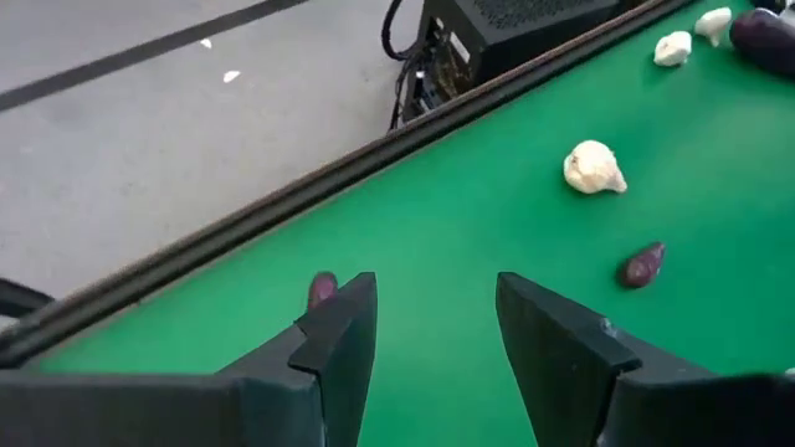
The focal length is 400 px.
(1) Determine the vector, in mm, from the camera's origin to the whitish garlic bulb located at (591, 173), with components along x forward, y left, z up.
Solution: (347, -166, 47)
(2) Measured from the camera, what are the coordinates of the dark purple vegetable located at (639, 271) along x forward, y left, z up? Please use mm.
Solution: (328, -196, -36)
